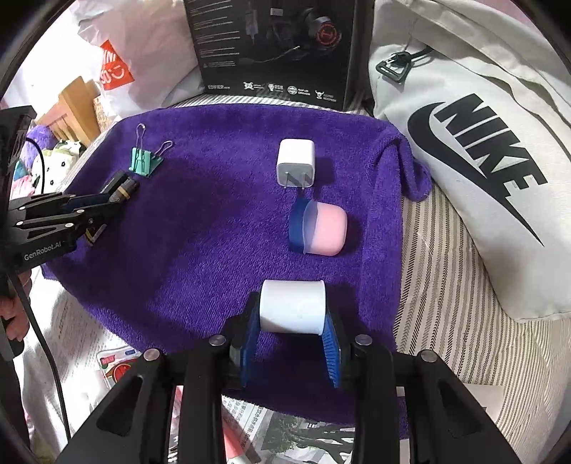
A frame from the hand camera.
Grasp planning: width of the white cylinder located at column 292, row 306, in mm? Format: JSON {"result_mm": 31}
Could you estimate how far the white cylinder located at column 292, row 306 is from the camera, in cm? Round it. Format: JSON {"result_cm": 10}
